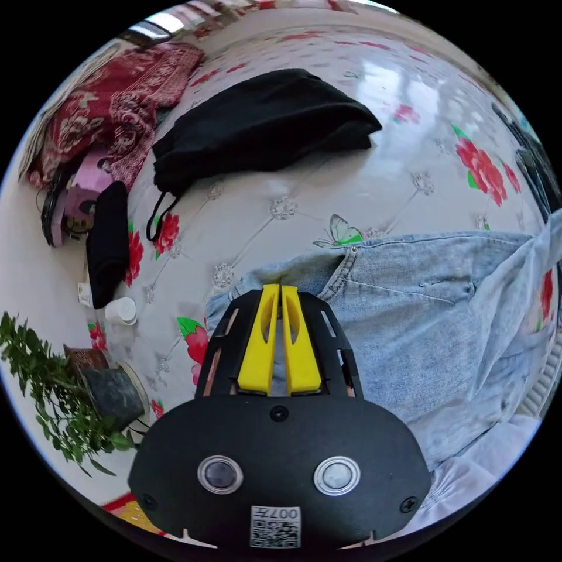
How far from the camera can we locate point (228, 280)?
0.20 metres

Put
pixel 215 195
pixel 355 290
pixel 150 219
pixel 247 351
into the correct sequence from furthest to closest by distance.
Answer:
1. pixel 150 219
2. pixel 215 195
3. pixel 355 290
4. pixel 247 351

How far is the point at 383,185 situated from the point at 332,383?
0.20 metres

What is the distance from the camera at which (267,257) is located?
7.24 inches

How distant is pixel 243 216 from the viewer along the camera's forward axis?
0.629ft

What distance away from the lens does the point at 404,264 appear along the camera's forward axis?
140mm

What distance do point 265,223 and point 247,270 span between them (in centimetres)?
5.9

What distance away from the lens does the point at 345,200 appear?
0.531ft

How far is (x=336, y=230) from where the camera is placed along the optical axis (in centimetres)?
16.5

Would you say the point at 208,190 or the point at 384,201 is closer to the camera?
the point at 384,201

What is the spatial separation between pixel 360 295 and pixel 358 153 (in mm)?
178

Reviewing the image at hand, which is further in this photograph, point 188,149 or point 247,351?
point 188,149

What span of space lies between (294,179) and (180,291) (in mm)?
221

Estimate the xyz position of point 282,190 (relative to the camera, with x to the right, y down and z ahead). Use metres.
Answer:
(0.000, -0.114, 0.179)

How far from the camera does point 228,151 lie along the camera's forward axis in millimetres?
158

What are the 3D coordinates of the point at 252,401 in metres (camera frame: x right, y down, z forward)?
(-0.011, 0.041, 0.049)

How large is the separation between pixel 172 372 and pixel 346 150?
436 millimetres

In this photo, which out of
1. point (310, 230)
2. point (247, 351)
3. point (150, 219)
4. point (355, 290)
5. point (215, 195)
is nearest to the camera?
point (247, 351)

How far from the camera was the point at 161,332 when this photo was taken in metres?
0.23

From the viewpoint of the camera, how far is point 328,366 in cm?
6.6

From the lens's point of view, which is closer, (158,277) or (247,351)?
(247,351)

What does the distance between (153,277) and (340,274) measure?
0.30m

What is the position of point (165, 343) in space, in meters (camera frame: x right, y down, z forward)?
(-0.203, 0.101, 0.232)
